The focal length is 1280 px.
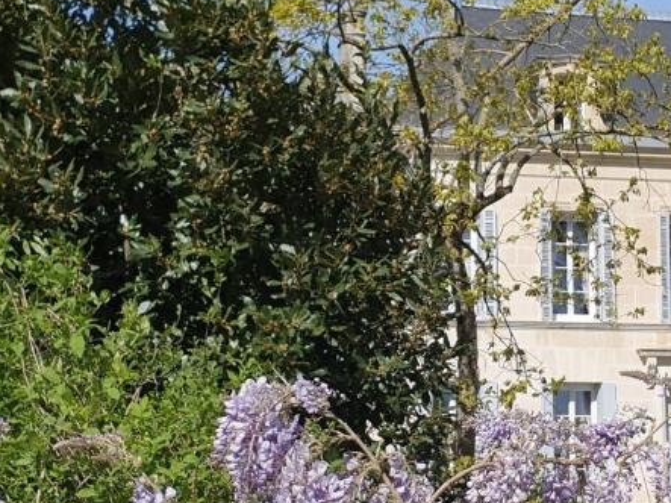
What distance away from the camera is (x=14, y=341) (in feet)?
14.2

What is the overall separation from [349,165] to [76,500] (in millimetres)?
2587

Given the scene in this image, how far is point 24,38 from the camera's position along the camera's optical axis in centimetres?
592

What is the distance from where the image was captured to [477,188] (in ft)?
29.8

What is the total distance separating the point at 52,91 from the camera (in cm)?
578

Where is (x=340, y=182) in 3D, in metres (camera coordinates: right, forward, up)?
(0.02, 5.97, 0.32)

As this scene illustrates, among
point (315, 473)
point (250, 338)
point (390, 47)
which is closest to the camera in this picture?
point (315, 473)

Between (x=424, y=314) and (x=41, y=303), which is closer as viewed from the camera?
(x=41, y=303)

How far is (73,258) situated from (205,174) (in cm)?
81

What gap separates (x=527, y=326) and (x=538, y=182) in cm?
237

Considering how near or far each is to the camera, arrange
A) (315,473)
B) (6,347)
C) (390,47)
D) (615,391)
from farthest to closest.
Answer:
1. (615,391)
2. (390,47)
3. (6,347)
4. (315,473)

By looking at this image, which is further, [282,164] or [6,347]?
[282,164]

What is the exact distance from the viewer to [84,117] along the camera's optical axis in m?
5.75

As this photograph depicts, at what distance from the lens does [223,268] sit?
5.74 metres

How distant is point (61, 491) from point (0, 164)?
213 cm

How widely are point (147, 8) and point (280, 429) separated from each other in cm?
357

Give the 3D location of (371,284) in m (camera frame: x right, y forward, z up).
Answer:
(0.16, 5.78, -0.15)

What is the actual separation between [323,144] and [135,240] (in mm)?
988

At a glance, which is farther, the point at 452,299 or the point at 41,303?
the point at 452,299

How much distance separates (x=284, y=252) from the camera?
18.6ft

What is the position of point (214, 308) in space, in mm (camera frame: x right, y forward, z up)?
(-513, 5511, -243)

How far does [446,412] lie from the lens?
6223 millimetres

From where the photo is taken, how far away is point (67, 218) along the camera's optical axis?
5649 mm
